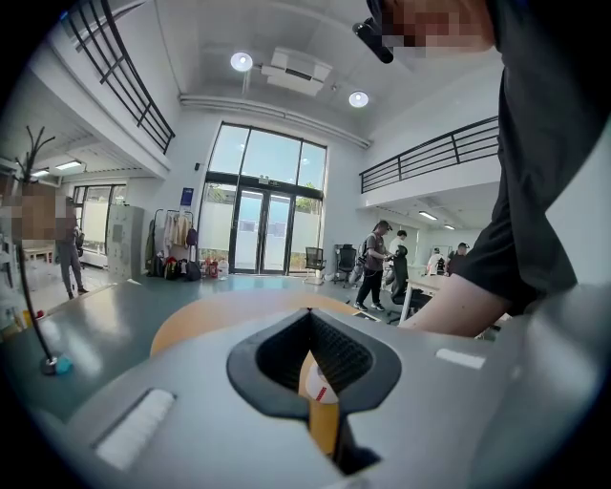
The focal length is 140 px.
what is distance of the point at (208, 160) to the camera 300.9 cm, roughly.
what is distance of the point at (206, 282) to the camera 264.1 cm, roughly.
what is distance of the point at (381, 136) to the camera 361.5 cm, roughly.
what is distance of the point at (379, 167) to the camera 381.4 cm, roughly.
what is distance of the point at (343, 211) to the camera 431.6 cm, roughly.
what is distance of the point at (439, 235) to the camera 496.0 cm, roughly.
